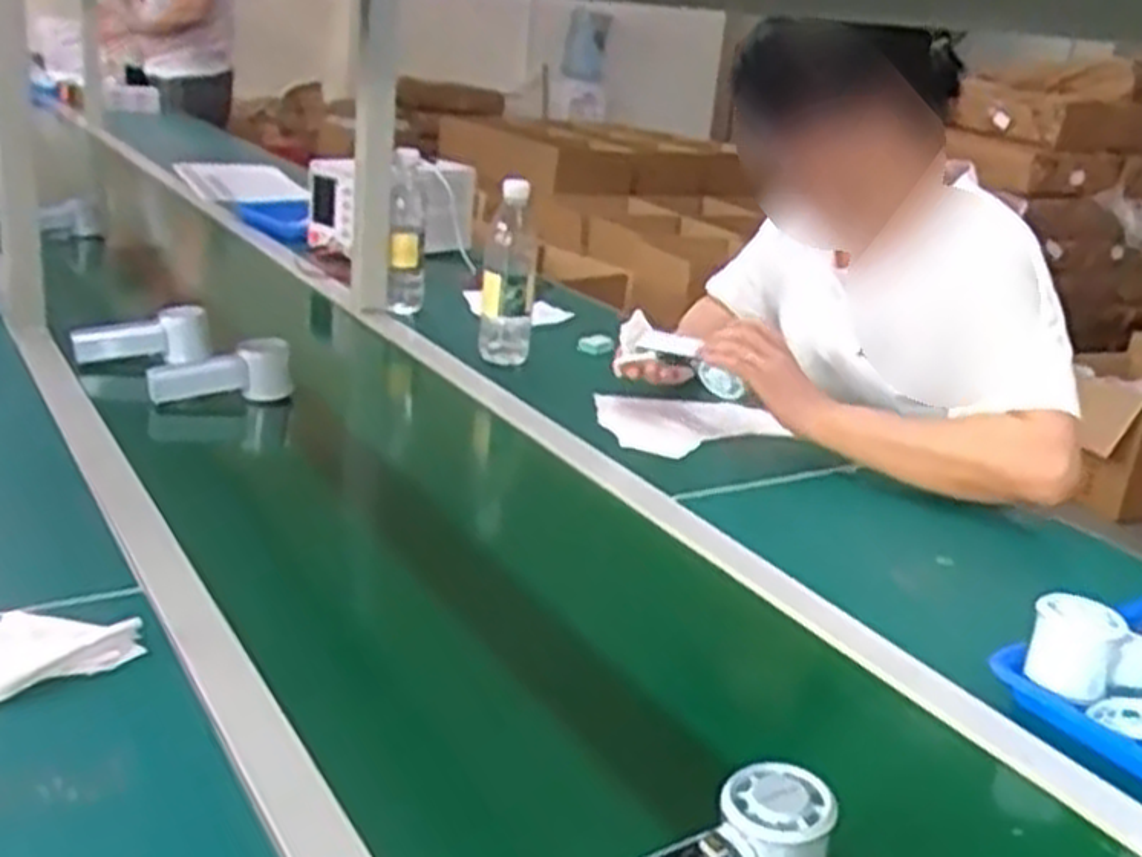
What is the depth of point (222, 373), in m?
1.216
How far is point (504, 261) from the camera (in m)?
1.430
